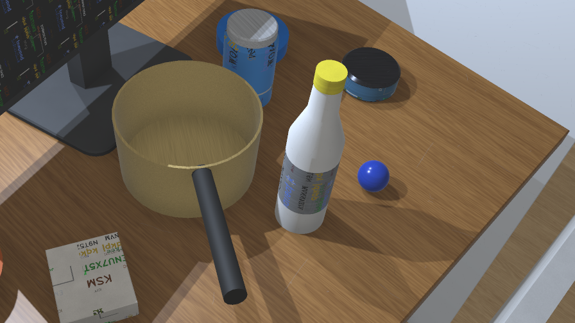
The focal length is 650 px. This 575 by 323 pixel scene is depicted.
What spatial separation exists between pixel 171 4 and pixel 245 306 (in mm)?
524

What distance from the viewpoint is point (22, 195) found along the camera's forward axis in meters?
0.751

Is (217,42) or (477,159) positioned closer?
(477,159)

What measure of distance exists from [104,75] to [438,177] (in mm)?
466

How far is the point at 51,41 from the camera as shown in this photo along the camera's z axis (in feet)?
2.408

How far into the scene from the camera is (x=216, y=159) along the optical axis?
81.4cm

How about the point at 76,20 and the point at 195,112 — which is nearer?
the point at 76,20

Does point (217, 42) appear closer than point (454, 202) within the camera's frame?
No

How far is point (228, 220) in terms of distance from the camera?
2.500 feet

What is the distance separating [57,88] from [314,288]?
1.409ft

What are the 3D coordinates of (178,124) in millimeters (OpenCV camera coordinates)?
(-142, -49, 845)

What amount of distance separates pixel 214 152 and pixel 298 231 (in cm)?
15.4

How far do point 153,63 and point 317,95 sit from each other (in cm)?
36.6

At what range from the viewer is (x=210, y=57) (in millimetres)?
939

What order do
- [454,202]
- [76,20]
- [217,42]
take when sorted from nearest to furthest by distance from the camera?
[76,20]
[454,202]
[217,42]

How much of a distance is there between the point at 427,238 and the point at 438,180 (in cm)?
9.5

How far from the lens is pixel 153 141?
82.1 cm

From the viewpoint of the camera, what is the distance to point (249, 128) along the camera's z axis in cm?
81.1

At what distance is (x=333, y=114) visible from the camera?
2.072 ft

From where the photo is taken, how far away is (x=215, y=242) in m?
0.609

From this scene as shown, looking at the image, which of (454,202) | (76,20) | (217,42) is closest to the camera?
(76,20)

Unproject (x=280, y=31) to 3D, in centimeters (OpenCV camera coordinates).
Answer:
(-1.0, -19.3, 95.9)

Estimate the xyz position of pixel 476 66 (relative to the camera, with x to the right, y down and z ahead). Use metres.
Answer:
(0.308, -0.155, 1.057)
